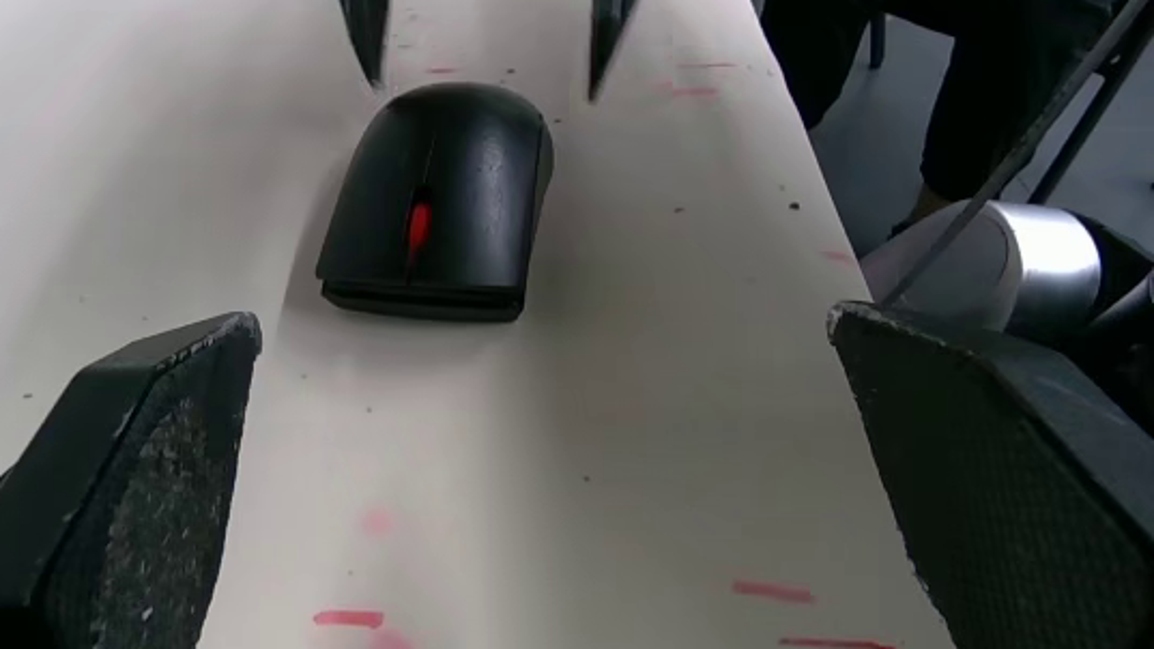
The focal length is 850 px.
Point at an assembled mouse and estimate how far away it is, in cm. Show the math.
Position in the image: (435, 198)
Edge pixels: (343, 181), (539, 222)
Apparent size = √((539 - 343)² + (222 - 181)²) = 200 px
Real size ≈ 6.0 cm
Depth = focal length × real size / apparent size = 850 × 6.0 / 200 = 25.5 cm
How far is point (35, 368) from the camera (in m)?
0.24
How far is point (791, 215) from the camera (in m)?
0.26
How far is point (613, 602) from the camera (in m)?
0.18
